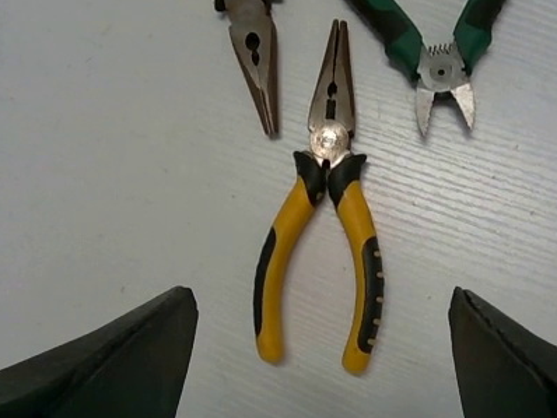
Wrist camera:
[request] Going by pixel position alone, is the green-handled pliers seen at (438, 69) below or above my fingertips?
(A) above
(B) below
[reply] A
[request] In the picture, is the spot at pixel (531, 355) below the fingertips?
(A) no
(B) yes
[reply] B
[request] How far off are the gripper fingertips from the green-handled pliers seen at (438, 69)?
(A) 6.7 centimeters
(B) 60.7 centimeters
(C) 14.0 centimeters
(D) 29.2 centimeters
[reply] C
